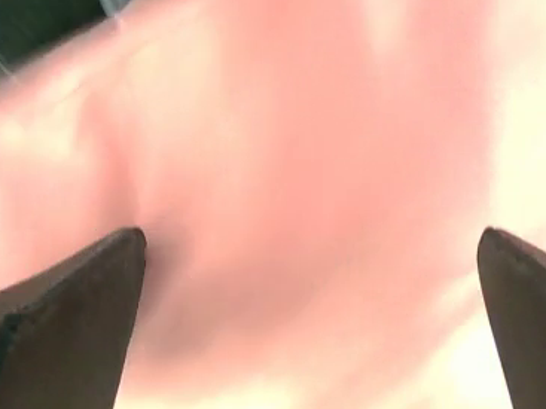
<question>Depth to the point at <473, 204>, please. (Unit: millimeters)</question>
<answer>196 mm</answer>
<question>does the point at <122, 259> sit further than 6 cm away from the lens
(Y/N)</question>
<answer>Y</answer>
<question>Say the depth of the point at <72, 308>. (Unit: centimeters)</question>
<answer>11 cm</answer>
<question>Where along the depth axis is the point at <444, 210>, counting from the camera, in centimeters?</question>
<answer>19 cm</answer>
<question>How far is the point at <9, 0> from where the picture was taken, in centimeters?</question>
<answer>17 cm</answer>
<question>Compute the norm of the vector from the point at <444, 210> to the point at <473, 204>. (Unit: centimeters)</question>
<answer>1 cm</answer>
